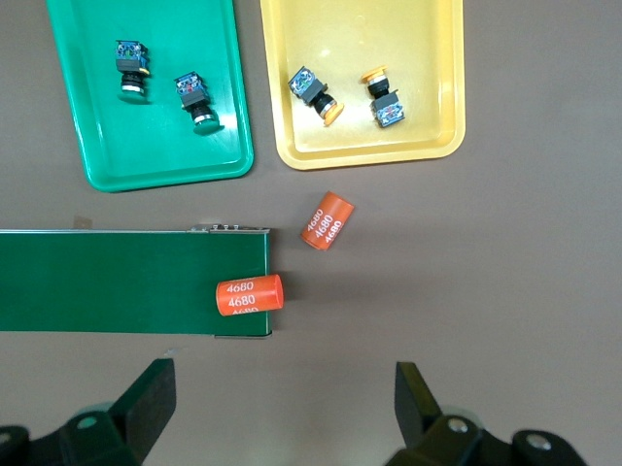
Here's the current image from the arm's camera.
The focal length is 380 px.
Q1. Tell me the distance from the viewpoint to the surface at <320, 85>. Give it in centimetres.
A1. 51.1 cm.

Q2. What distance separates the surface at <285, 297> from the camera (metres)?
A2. 0.596 m.

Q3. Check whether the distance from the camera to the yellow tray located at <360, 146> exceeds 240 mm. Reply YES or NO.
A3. YES.

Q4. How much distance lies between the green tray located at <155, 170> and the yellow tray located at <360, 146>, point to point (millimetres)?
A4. 310 mm.

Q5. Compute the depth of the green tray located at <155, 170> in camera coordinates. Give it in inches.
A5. 22.4 in.

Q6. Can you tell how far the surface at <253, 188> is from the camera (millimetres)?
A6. 569 mm.

